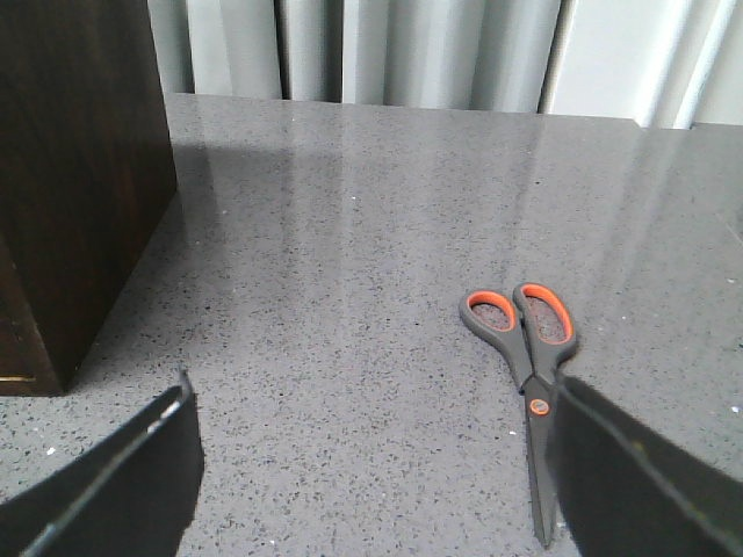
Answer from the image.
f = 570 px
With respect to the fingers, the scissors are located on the right.
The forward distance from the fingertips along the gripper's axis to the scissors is 22.2cm.
